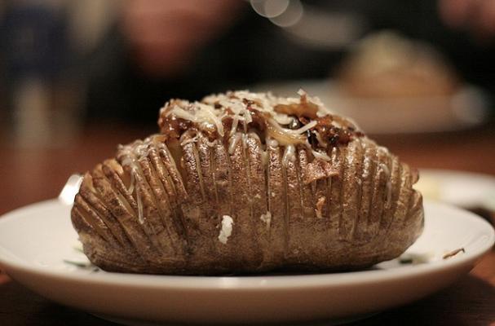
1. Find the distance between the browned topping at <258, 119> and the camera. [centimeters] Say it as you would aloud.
Thirty-seven centimetres.
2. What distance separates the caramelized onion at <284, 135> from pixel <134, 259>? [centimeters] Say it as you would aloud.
Seven centimetres.
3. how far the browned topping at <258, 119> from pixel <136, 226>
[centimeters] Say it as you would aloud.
Six centimetres.
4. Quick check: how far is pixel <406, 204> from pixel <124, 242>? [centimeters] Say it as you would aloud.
Ten centimetres.
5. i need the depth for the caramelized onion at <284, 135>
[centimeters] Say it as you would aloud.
Thirty-seven centimetres.
